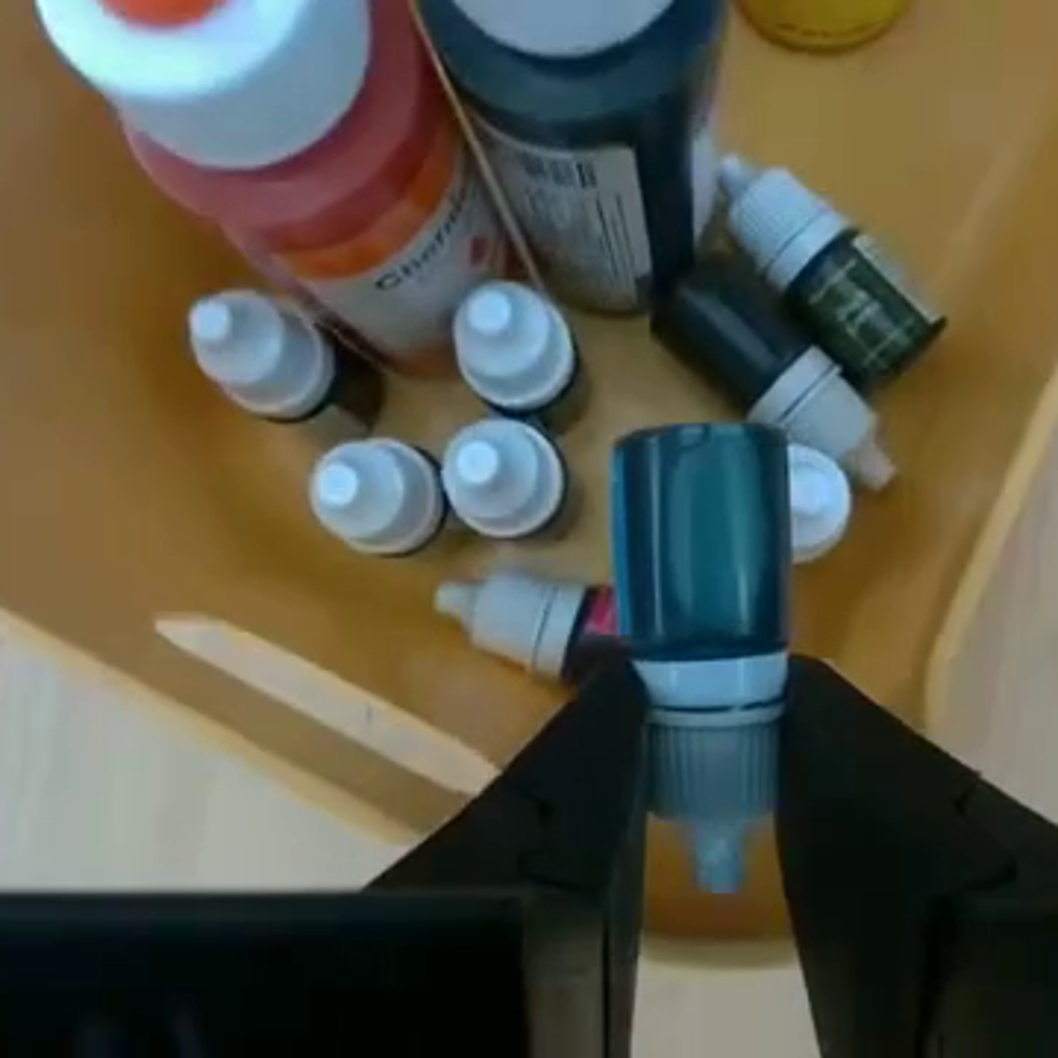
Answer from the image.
> Planning a pinch grasp on the white-capped bottle located at (506, 471): how wide is it? In inches, please. Just the number.
0.8
